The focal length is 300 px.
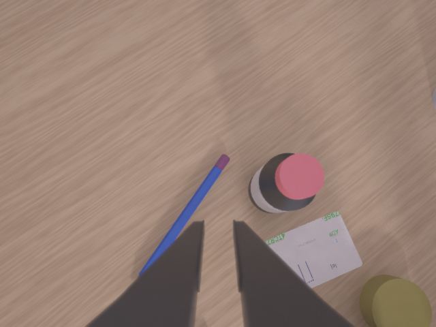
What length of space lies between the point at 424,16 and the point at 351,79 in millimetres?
120

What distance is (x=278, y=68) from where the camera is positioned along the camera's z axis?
31.8cm

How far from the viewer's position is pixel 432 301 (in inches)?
11.04

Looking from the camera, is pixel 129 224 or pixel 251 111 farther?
pixel 251 111

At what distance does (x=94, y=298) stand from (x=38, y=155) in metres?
0.141

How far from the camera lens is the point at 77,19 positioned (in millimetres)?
316

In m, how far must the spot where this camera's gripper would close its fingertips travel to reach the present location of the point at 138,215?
0.191

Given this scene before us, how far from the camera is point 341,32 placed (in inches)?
12.99

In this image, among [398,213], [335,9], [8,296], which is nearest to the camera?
[8,296]

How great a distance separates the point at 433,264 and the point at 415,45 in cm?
22.8

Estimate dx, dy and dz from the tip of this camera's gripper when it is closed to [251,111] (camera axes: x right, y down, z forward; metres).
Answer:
(0.034, -0.074, 0.200)

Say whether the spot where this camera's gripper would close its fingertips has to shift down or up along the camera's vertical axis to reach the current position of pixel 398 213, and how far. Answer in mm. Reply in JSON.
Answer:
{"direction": "down", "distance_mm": 26}

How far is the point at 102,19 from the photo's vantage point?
12.51 inches

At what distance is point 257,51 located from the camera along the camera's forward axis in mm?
320

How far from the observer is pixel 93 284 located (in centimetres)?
26.8

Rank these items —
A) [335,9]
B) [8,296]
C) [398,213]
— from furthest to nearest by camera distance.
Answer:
[335,9], [398,213], [8,296]

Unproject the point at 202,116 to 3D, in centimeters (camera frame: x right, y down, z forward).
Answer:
(-1.6, -4.6, 30.3)

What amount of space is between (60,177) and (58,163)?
0.014 m

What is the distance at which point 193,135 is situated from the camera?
11.77 inches

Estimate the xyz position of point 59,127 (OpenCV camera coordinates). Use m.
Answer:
(-0.153, -0.035, 0.293)

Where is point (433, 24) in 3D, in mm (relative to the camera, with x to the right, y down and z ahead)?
(239, -155, 338)

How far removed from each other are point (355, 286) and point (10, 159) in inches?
13.43

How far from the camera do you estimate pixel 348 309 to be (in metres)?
0.275

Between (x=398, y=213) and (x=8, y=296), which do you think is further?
(x=398, y=213)

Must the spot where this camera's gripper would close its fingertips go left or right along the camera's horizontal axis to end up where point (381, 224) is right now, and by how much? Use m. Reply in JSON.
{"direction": "right", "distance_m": 0.157}
